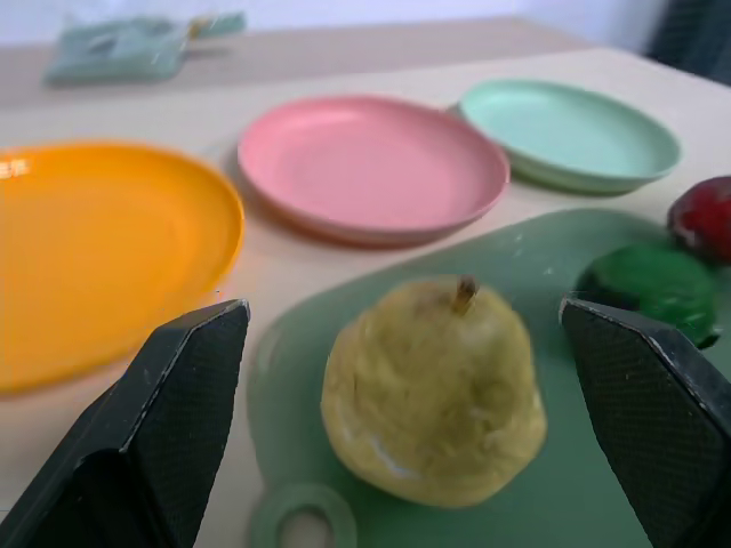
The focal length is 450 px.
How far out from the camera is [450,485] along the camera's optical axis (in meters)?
0.126

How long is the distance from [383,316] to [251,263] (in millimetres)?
140

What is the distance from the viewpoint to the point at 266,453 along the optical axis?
17.1 cm

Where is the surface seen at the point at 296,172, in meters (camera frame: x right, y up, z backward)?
(-0.049, 0.073, -0.320)

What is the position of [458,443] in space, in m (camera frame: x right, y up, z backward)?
(0.025, -0.045, -0.121)

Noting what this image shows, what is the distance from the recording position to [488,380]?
0.381ft

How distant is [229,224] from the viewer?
0.261 m

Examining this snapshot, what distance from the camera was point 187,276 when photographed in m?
0.234

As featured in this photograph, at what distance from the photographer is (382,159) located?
35.0 cm

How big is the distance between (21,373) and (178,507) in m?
0.165

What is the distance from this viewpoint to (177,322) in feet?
0.252

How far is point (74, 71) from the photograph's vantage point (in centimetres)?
42.9

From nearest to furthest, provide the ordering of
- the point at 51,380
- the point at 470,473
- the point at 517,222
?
the point at 470,473 < the point at 51,380 < the point at 517,222

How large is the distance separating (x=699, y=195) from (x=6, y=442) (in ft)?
1.197

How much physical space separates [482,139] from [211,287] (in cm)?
23.5

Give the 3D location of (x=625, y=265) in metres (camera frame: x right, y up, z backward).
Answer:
(0.113, 0.004, -0.194)

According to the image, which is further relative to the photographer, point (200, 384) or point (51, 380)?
point (51, 380)

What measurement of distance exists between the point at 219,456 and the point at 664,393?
0.243 ft

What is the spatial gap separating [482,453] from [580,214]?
24.8 cm

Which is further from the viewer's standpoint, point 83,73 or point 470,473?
point 83,73

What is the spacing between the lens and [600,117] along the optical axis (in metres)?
0.444

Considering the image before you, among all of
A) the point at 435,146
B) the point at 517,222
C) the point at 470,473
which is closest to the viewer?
the point at 470,473

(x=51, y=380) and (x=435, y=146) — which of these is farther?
(x=435, y=146)
